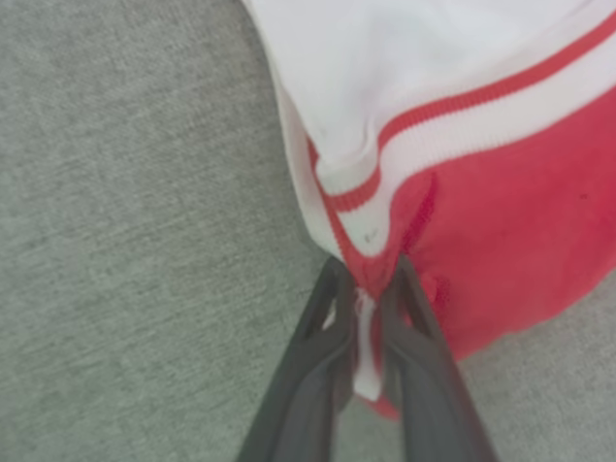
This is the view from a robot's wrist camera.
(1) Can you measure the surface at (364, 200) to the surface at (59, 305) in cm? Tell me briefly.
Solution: It comes to 7.3 cm.
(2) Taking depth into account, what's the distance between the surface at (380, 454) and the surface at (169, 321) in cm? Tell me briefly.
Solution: roughly 6.1 cm
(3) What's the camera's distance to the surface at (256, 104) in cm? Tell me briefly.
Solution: Maybe 11.4 cm.
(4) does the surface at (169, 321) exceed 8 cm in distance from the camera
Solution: yep
